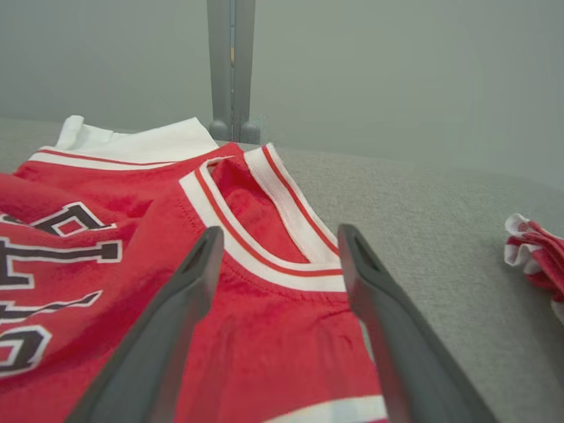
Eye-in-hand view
**How far away does the spot at (x=467, y=339) sit from the point where this was shot (cm)? Leave out the unit.**
16.8

**What's the camera's distance to the spot at (x=440, y=142) (cm)? Leave out the unit.**
63.7

**How far back from the lens is the spot at (x=344, y=382) (cm)? Leave out the unit.**
13.3

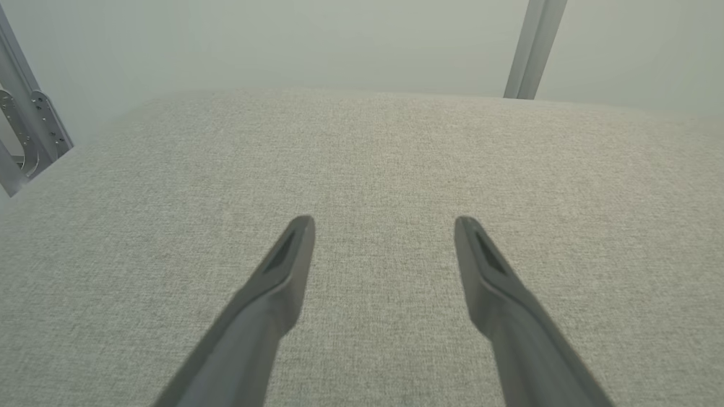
**How far away does the spot at (x=17, y=333) sit from the point where this was shot (cm)? Leave out the unit.**
17.9

**What's the camera's distance to the spot at (x=261, y=324) (cm)? Leave out the unit.**
7.3

**How far back from the lens is the spot at (x=424, y=181) (cm)? Leave out the unit.**
27.1

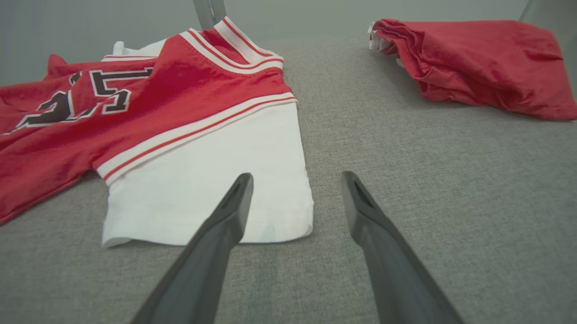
**How far away does the spot at (x=443, y=131) sit from the point where this was shot (cm)? Leave out the unit.**
18.4

**What's the camera's distance to the spot at (x=327, y=243) (cm)? Leave out the unit.**
13.0

**How far back from the lens is the spot at (x=484, y=277) (cm)? Leave out the unit.**
11.7

